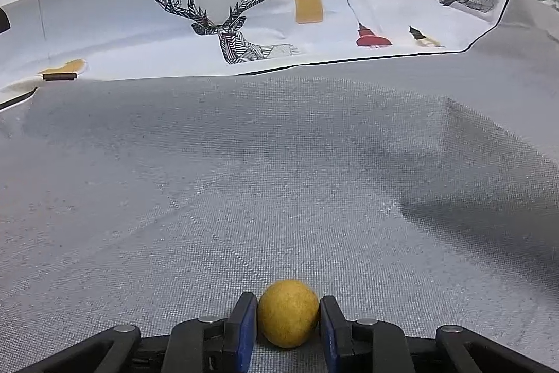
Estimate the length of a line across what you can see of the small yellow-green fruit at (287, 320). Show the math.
Real size ~ 2.5 cm
Endpoints: (287, 279), (287, 350)
Size in the image = 350 - 279 = 71 px
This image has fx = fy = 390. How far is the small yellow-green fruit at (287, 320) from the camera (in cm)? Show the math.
Depth = focal length * real size / size in the image = 390 * 2.5 / 71 = 13.7 cm
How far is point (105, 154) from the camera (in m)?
0.241
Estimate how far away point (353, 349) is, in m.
0.095
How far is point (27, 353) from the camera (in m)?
0.127
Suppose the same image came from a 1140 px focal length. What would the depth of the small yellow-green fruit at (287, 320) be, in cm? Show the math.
Depth = focal length * real size / size in the image = 1140 * 2.5 / 71 = 40.1 cm
